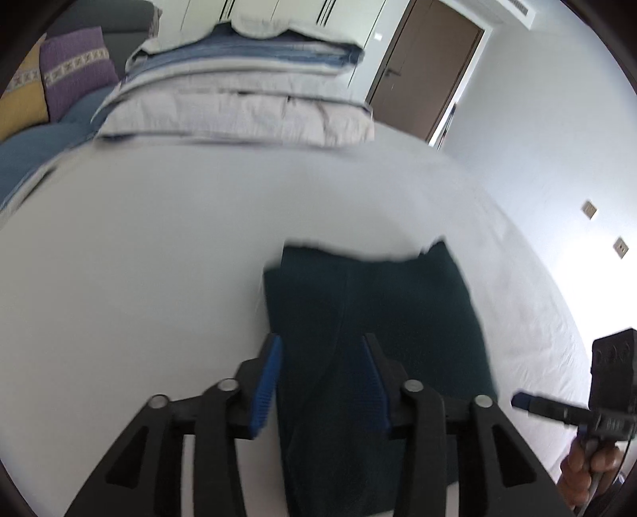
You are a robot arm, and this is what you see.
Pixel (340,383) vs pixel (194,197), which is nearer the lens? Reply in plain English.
Should be pixel (340,383).

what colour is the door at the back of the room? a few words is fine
brown

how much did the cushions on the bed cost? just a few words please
can't tell from the photo

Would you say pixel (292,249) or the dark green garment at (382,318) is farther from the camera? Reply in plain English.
Farther: pixel (292,249)

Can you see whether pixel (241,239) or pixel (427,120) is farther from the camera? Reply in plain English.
Pixel (427,120).

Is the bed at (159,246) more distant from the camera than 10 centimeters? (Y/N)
Y

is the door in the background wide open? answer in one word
no

